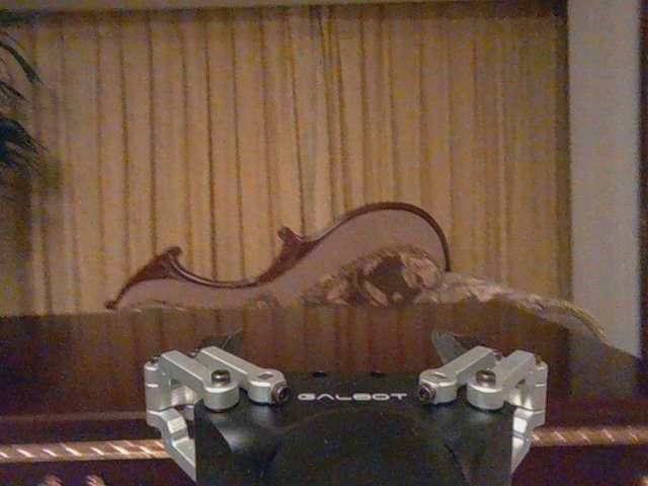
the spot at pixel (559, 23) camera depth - 247 cm
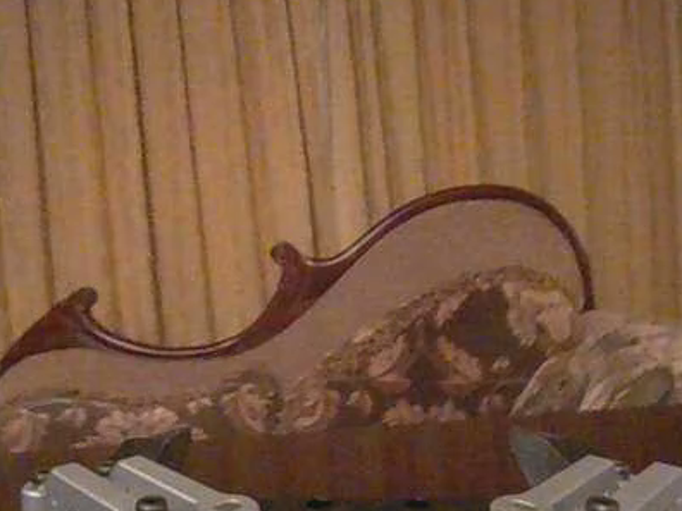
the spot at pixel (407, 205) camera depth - 183 cm
